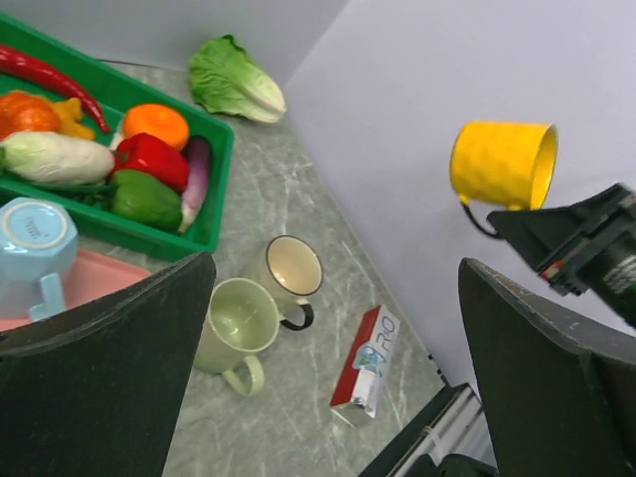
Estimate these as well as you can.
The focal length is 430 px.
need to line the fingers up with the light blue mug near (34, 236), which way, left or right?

Left.

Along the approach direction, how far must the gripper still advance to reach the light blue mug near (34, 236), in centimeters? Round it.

13 centimeters.

